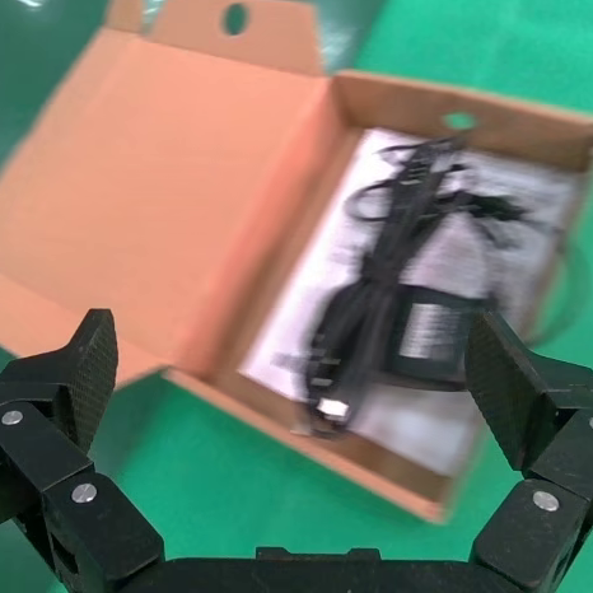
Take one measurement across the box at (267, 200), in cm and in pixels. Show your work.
Real size: about 22.9 cm
Endpoints: (191, 391), (321, 66)
Size in pixels = sqrt((321 - 191)^2 + (391 - 66)^2) = 350 px
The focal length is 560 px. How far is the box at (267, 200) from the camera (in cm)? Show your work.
Distance from the camera = focal length * real size / size in pixels = 560 * 22.9 / 350 = 36.6 cm
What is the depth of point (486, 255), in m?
0.33
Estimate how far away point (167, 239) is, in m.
0.36
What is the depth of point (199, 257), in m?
0.35
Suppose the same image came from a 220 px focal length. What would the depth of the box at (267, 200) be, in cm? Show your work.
Distance from the camera = focal length * real size / size in pixels = 220 * 22.9 / 350 = 14.4 cm
